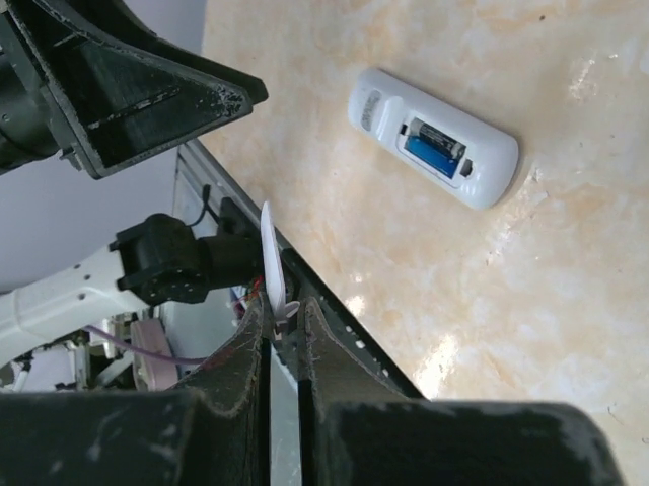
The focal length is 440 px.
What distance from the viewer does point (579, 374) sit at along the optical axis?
0.24m

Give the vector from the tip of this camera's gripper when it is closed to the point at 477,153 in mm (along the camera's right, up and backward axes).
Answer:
(97, 71, -100)

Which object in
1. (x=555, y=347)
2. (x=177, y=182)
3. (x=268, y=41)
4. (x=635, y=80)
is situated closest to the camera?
(x=635, y=80)

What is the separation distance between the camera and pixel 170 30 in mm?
613

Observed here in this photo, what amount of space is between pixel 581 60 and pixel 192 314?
68.2 centimetres

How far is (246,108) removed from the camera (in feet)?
0.70

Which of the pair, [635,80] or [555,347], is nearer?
[635,80]

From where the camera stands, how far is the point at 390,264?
0.34 meters

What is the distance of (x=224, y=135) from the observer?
0.57 metres

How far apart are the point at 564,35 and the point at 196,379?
0.24 metres

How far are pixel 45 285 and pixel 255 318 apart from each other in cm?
40.5

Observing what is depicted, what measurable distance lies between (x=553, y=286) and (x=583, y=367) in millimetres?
44

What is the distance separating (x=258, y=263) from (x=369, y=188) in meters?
0.20

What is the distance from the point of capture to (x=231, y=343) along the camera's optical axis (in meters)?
0.10

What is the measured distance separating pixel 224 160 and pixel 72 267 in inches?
9.33

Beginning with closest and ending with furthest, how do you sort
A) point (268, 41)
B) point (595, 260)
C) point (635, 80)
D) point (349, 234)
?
point (635, 80) < point (595, 260) < point (349, 234) < point (268, 41)

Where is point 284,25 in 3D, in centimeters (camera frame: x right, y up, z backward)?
(-4.0, 21.5, -43.1)

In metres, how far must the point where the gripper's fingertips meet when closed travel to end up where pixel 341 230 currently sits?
0.25

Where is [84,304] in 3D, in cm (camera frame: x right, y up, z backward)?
(-23.7, -6.0, -41.7)

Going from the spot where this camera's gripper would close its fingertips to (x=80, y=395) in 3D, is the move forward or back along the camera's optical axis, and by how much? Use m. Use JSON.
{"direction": "back", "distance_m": 0.115}

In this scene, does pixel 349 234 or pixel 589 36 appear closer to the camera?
pixel 589 36

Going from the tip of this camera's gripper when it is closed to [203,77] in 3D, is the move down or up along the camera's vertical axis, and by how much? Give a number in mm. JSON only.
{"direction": "up", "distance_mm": 101}

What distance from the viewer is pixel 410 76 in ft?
1.01

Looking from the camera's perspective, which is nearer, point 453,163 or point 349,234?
point 453,163

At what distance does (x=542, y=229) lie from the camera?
0.801ft

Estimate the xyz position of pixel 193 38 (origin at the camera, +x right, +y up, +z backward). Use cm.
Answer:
(-19.3, 30.0, -63.2)

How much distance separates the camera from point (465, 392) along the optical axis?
11.71 inches
